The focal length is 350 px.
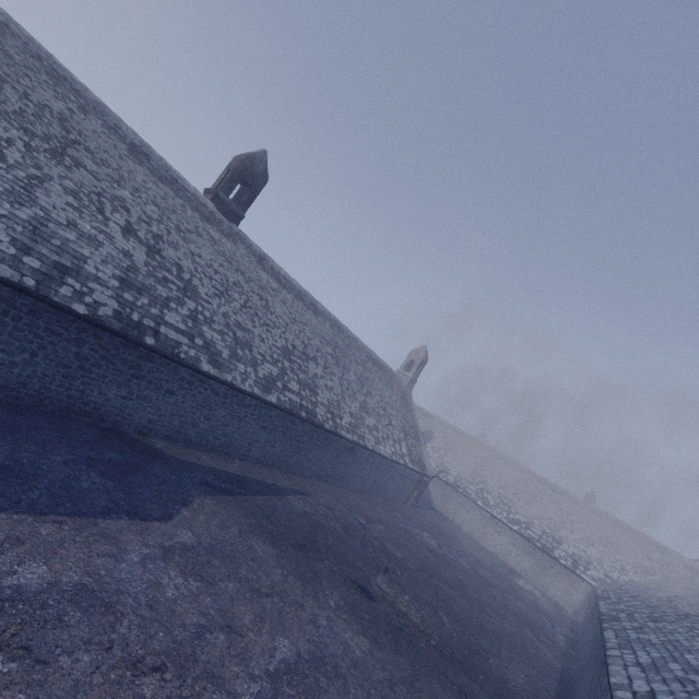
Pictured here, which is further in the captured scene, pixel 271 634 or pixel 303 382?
pixel 303 382

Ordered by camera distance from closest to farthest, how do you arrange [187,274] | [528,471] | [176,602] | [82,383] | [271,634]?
[176,602]
[271,634]
[82,383]
[187,274]
[528,471]

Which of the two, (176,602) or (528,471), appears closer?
(176,602)

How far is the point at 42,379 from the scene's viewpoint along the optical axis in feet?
31.1

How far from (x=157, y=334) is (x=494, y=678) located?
15.3 metres

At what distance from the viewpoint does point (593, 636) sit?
1588 cm

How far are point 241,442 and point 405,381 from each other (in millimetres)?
21154

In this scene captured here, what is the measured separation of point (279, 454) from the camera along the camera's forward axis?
661 inches

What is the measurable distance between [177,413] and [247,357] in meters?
3.56

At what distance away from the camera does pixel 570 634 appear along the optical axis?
21969mm

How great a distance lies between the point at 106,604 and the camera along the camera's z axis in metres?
5.68

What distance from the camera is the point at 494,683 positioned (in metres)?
10.8

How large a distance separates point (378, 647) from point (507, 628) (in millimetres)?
10823

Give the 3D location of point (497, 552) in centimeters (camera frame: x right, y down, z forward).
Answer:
(1376, 1884, 3250)

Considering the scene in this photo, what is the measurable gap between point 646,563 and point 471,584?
2271 centimetres

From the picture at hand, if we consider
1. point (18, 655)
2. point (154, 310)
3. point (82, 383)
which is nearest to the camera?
point (18, 655)

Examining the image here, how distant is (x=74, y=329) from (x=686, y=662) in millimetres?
17667

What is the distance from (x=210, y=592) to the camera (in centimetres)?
725

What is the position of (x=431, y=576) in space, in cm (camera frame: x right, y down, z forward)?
(387, 1064, 1641)

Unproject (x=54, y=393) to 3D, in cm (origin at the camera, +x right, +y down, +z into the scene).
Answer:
(-827, 124, 979)

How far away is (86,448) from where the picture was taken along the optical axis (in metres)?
9.33

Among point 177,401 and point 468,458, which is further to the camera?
point 468,458

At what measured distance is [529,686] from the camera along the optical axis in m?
12.0
